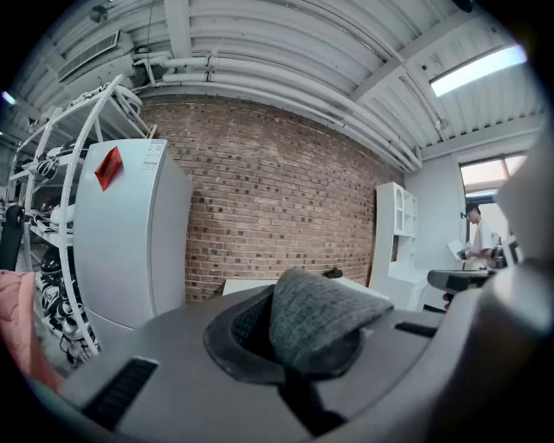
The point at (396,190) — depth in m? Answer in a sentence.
I'd estimate 1.31 m.

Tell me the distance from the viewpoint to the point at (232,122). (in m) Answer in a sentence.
The point at (232,122) sits about 1.05 m away.

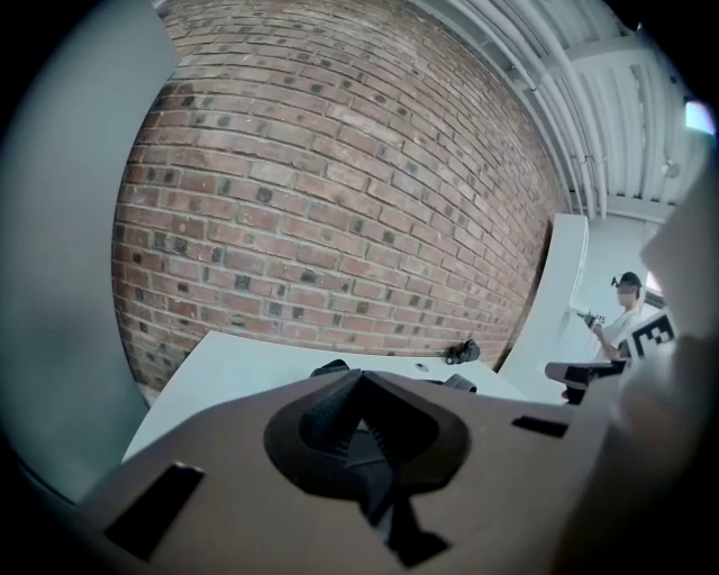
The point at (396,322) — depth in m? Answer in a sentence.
I'd estimate 0.60 m.

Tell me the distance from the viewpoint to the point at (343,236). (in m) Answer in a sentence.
The point at (343,236) sits about 0.46 m away.

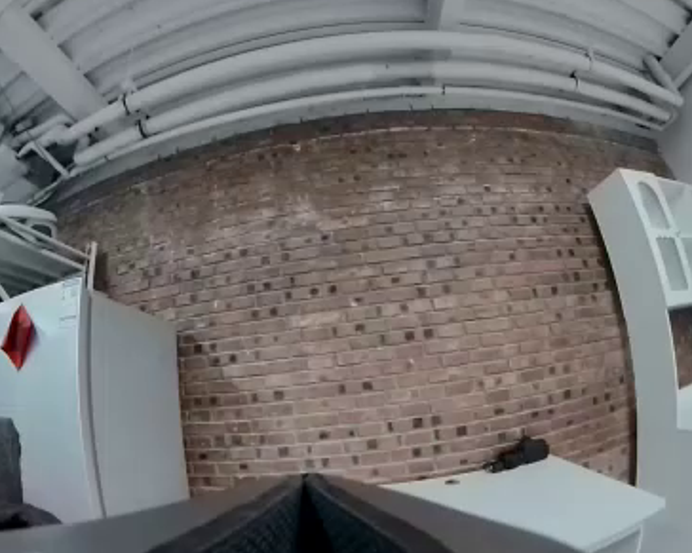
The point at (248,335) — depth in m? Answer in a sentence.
I'd estimate 1.15 m.

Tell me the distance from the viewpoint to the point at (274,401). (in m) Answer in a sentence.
The point at (274,401) sits about 1.05 m away.

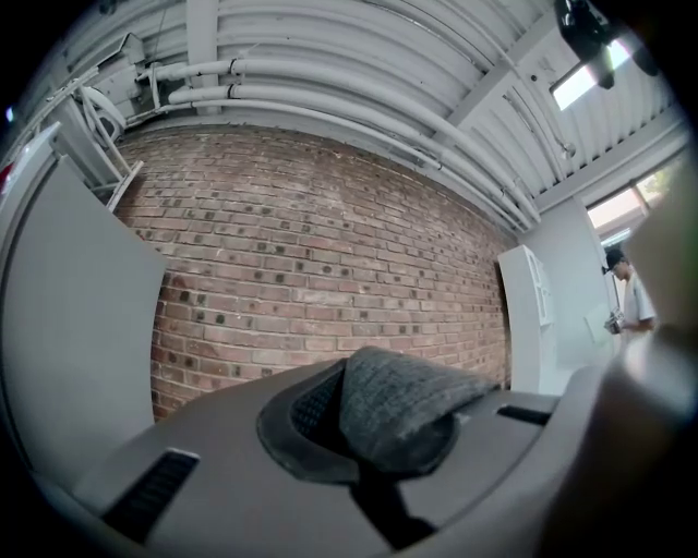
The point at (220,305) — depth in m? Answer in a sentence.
I'd estimate 0.51 m.

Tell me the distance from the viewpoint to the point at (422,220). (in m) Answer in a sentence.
The point at (422,220) sits about 0.99 m away.

